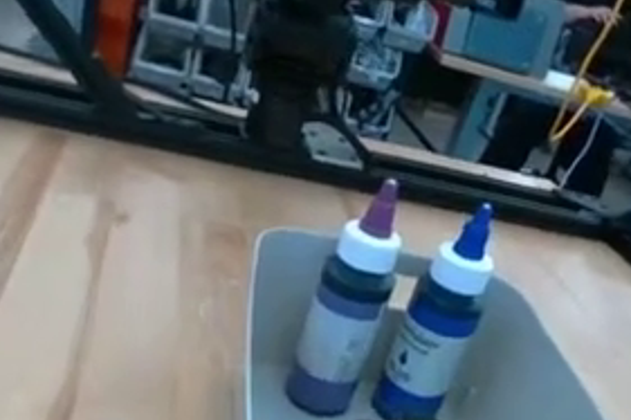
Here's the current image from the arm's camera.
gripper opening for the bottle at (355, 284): 3.1 centimeters.
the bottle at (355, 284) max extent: 11.9 centimeters.
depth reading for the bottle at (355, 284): 32.8 centimeters.
